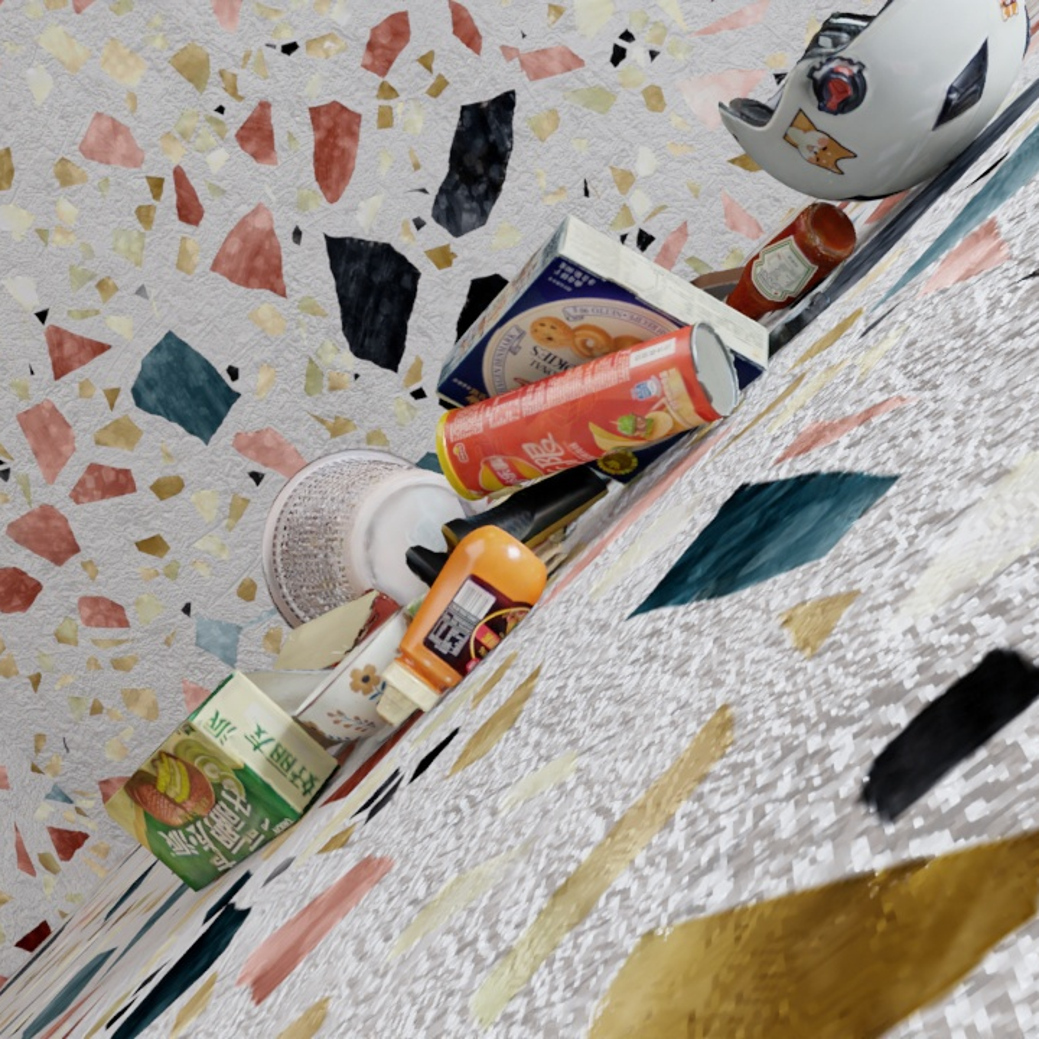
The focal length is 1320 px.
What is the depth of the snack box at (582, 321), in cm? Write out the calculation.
Edge pixels: (440, 372), (769, 348)
Real span parallel to the image plane: about 24.6 cm
Span in the image = sqrt((769 - 440)^2 + (372 - 348)^2) = 330 px
Distance from the camera = focal length * real span / span in the image = 1320 * 24.6 / 330 = 98.4 cm
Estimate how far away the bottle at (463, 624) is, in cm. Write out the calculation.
Edge pixels: (526, 546), (377, 709)
Real span parallel to the image plane: about 14.9 cm
Span in the image = sqrt((526 - 377)^2 + (709 - 546)^2) = 221 px
Distance from the camera = focal length * real span / span in the image = 1320 * 14.9 / 221 = 89.0 cm
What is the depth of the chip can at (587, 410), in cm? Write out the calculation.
Edge pixels: (439, 466), (734, 361)
Real span parallel to the image plane: about 22.4 cm
Span in the image = sqrt((734 - 439)^2 + (466 - 361)^2) = 313 px
Distance from the camera = focal length * real span / span in the image = 1320 * 22.4 / 313 = 94.5 cm
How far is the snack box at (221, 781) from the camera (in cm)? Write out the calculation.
Edge pixels: (292, 717), (155, 858)
Real span parallel to the image plane: about 16.1 cm
Span in the image = sqrt((292 - 155)^2 + (858 - 717)^2) = 197 px
Distance from the camera = focal length * real span / span in the image = 1320 * 16.1 / 197 = 107.9 cm
